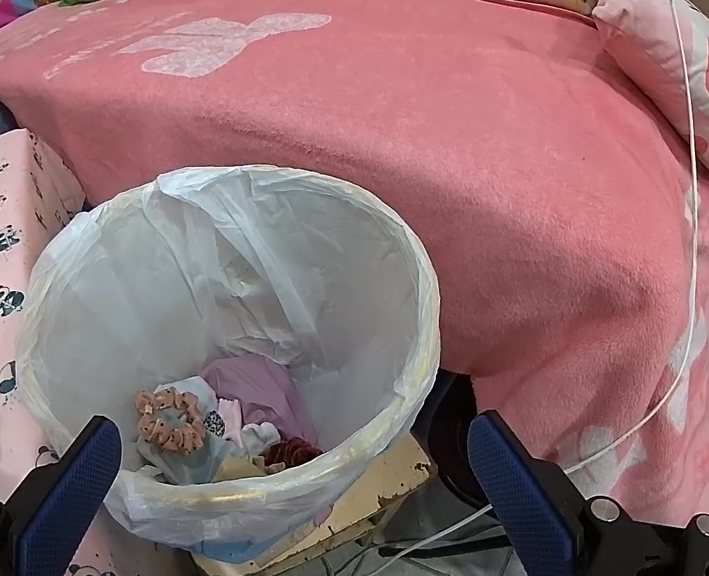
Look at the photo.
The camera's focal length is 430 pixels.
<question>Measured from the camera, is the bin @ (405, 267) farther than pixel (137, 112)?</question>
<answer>no</answer>
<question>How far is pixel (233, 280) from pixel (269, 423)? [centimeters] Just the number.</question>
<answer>13.2</answer>
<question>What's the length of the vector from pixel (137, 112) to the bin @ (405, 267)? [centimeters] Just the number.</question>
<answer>32.7</answer>
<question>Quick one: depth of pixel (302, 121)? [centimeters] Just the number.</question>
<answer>32.1</answer>
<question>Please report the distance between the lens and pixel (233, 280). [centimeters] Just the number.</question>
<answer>35.8</answer>
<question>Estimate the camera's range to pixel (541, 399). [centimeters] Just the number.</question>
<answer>32.3</answer>
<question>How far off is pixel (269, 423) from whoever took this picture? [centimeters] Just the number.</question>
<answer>37.0</answer>
